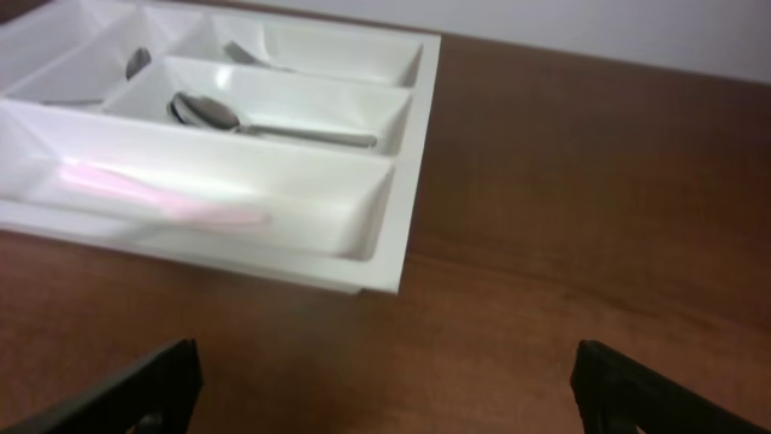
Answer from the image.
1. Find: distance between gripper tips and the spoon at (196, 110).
33.1 cm
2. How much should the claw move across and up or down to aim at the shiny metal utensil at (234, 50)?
17.2 cm to the left and 5.9 cm up
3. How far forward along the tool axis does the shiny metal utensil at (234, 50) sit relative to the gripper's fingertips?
41.1 cm
